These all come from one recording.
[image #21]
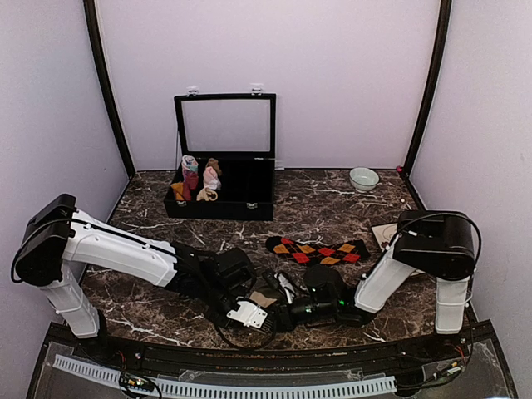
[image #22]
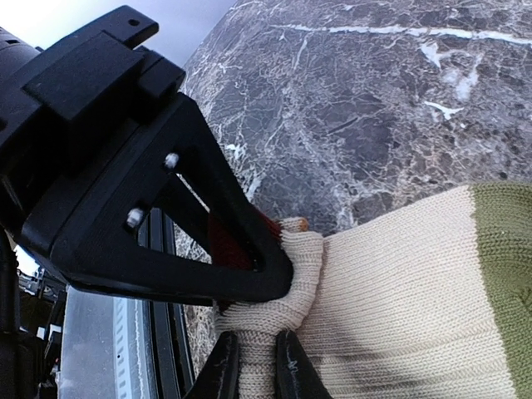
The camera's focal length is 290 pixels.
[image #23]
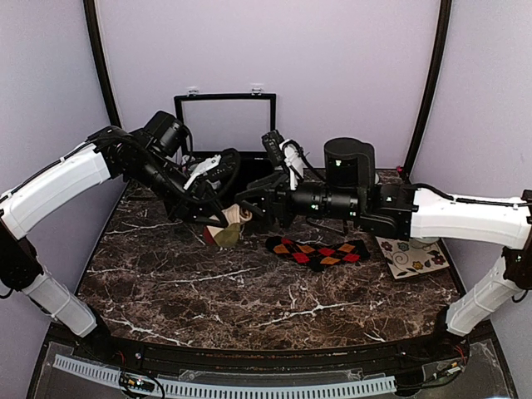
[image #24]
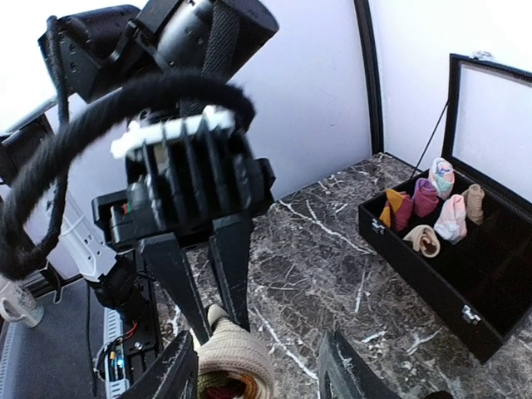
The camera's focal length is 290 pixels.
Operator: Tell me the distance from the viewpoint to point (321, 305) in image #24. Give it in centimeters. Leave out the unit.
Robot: 44.7
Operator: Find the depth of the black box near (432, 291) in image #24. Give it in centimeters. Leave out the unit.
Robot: 36.2
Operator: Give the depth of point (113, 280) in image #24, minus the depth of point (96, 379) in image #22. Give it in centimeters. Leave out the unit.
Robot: 18.3
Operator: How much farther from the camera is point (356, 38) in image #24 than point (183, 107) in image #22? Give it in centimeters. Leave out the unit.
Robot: 56.7
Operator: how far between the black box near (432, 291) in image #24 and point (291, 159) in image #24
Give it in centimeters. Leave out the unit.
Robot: 48.5
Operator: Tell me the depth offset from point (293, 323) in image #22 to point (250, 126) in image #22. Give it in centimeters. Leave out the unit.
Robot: 10.5
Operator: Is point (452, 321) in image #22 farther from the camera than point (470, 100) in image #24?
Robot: nope
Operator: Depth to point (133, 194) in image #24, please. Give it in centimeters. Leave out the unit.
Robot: 12.7
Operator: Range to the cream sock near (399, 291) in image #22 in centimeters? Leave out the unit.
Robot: 8.1
